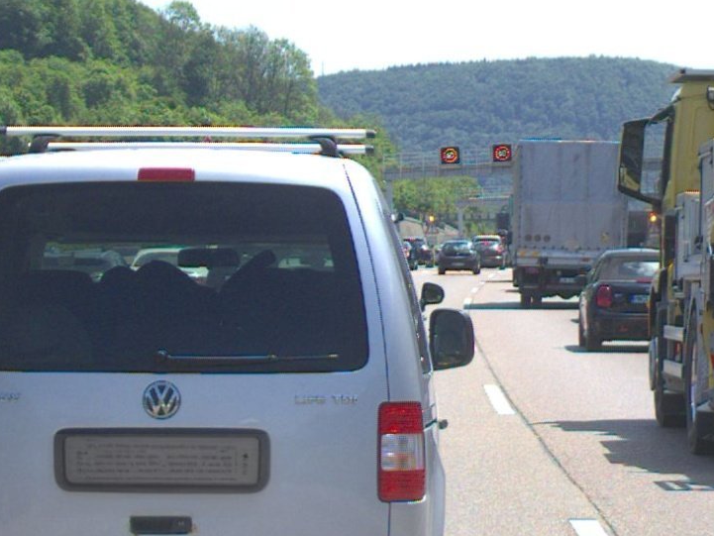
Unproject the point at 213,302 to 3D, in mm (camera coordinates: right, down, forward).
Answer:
(-447, 107, 10598)

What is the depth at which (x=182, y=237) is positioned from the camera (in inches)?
476

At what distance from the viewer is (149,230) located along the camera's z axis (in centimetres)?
1202

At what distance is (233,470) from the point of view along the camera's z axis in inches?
391

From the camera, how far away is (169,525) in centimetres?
989

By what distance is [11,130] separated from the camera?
1068 centimetres

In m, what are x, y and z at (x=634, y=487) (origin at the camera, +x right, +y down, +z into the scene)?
(1.68, 1.33, 20.58)

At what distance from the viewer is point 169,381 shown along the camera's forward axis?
9.93m

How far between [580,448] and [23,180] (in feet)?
49.0

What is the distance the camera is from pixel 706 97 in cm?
2850

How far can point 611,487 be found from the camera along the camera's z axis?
67.6ft

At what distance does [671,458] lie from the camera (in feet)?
77.1

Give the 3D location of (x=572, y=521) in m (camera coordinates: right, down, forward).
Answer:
(1.17, 1.36, 18.36)
